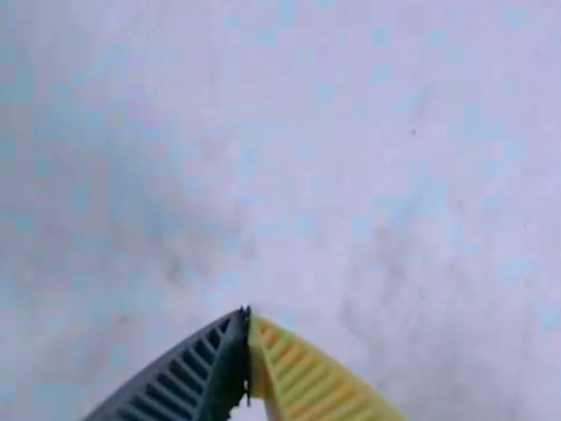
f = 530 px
Along the camera's viewing axis, the point at (x=87, y=408) is 0.15 meters out.
The segment joining the point at (x=193, y=18) and the point at (x=143, y=133) has a length of 0.04 meters.
The point at (x=367, y=101) appears at a camera distance of 0.16 meters.
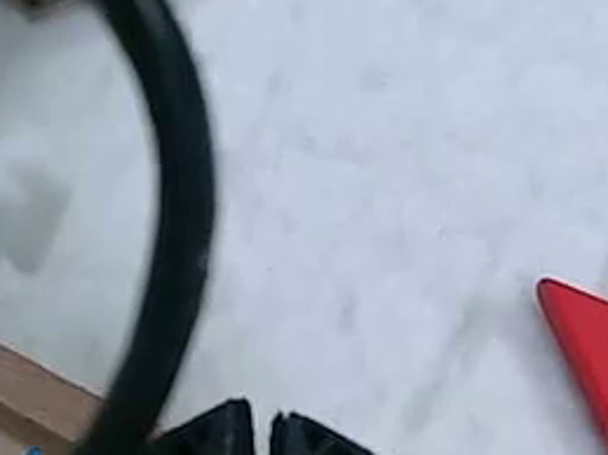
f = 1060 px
Along the camera's viewing axis, the point at (x=289, y=338) is 0.21 meters out.
The segment joining the point at (x=289, y=338) and the point at (x=524, y=50) has a length of 0.09 meters.
The point at (x=524, y=174) appears at a camera distance of 0.23 meters.
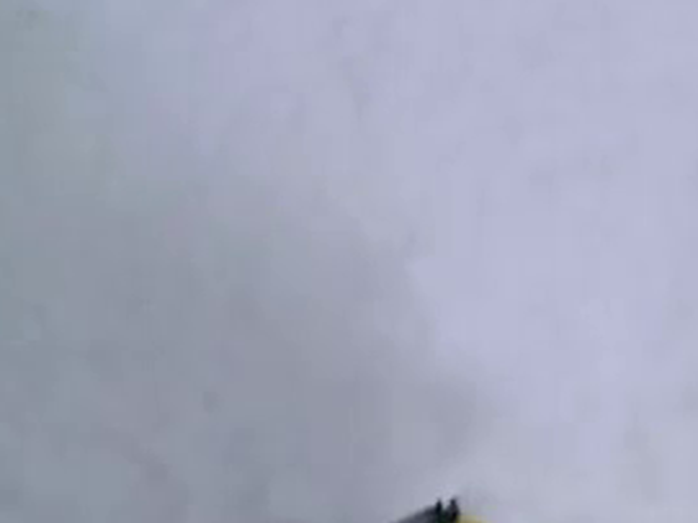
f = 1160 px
Along the camera's viewing axis, the point at (x=475, y=483) is 0.14 meters out.
The segment joining the point at (x=475, y=483) and the point at (x=647, y=225) has a length of 0.04 meters.
The point at (x=238, y=503) appears at a camera distance of 0.14 meters.
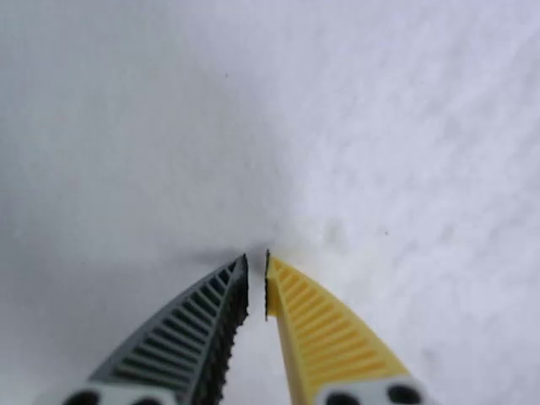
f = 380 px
Along the camera's viewing axis, the point at (x=460, y=357) is 0.14 meters out.
The segment joining the point at (x=67, y=202) and the point at (x=27, y=284) has a length of 0.04 meters.
The point at (x=320, y=51) appears at a camera distance of 0.11 meters.
